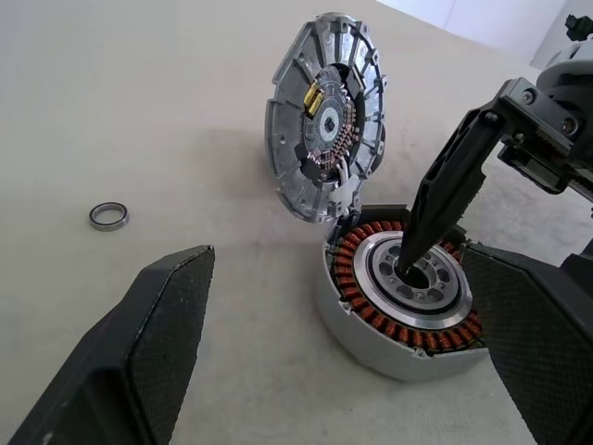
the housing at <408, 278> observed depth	0.150 m
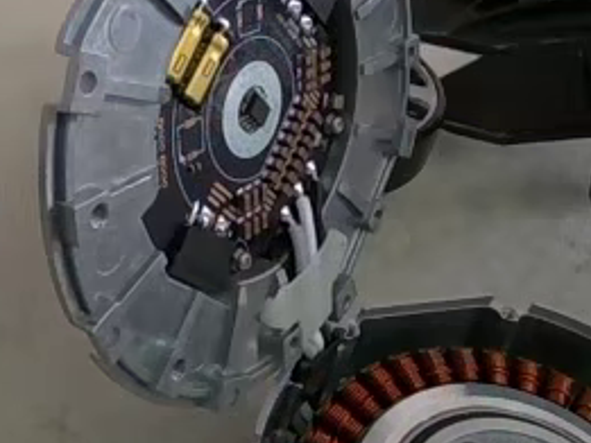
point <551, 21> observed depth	0.202 m
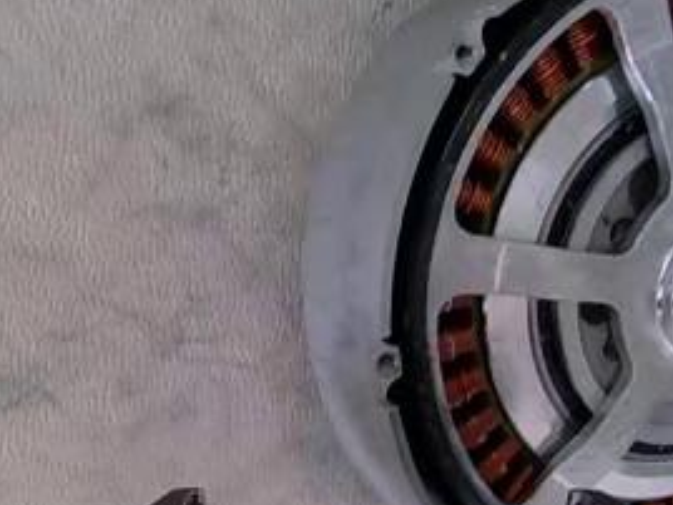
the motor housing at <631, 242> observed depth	0.138 m
